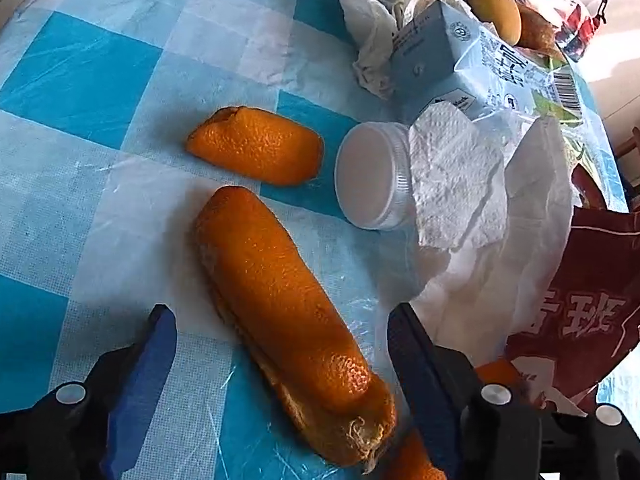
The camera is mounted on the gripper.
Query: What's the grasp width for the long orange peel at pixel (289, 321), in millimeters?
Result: Roughly 32 millimeters
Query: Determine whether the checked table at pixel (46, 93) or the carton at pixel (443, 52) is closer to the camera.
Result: The checked table
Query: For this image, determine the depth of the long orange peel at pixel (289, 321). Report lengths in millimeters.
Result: Roughly 123 millimeters
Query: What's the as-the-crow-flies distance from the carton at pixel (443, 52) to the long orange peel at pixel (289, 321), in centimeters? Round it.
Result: Roughly 13 centimeters
